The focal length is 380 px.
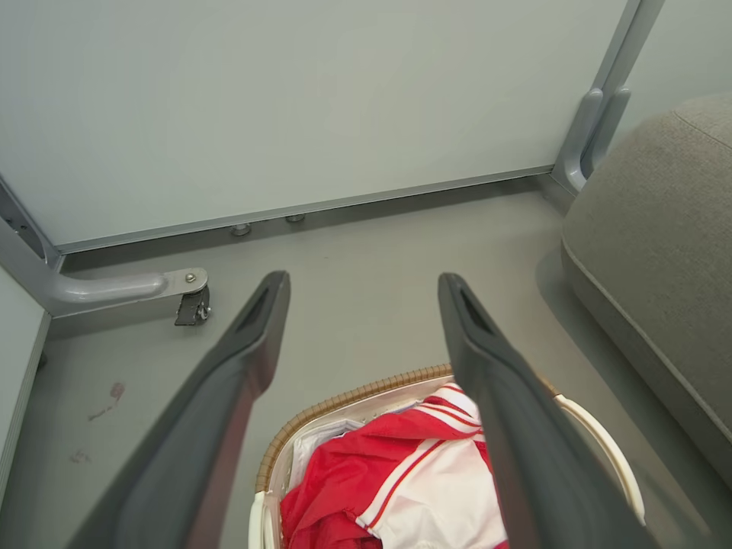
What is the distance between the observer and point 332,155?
0.596m

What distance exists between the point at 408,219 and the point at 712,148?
0.471m

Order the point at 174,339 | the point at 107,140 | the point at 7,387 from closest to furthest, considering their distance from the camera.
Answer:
the point at 7,387 → the point at 107,140 → the point at 174,339

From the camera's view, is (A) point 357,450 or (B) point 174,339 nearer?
(A) point 357,450

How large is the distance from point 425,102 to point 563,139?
0.336 meters

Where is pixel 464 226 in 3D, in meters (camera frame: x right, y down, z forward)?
(0.200, -0.097, 0.746)

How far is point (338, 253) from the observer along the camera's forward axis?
0.685 metres

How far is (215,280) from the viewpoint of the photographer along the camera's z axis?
0.632m

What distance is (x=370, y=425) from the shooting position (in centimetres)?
33.8

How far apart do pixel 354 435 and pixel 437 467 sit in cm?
8.9

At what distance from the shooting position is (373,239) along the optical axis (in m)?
0.716

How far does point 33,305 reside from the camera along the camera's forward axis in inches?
17.61

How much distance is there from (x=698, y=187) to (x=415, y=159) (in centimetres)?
39.7

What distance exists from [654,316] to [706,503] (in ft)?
0.784

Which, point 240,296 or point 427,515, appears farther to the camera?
point 240,296

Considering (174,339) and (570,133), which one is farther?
(570,133)

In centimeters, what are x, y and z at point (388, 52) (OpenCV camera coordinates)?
(3.2, -31.3, 50.4)

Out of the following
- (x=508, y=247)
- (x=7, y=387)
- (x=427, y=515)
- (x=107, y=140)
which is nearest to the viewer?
(x=427, y=515)

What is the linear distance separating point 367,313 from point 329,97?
0.333 metres

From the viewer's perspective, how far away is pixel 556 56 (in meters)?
0.591

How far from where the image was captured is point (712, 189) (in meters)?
0.364

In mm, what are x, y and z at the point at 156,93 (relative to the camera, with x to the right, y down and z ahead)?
(-267, -232, 448)

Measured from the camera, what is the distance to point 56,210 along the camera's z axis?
1.680ft
